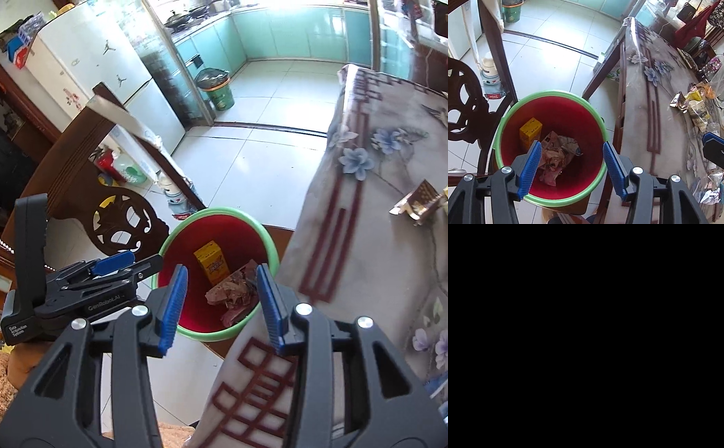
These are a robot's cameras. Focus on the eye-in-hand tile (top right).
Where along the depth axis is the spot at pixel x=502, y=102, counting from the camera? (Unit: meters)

0.425 m

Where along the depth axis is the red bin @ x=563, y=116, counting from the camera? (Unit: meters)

0.361 m

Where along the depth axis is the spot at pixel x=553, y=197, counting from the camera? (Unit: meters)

0.227 m

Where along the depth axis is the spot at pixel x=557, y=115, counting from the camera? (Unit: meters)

0.363 m

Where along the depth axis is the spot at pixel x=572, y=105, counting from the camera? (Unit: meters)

0.321 m

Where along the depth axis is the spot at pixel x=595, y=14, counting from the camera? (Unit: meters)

1.929 m

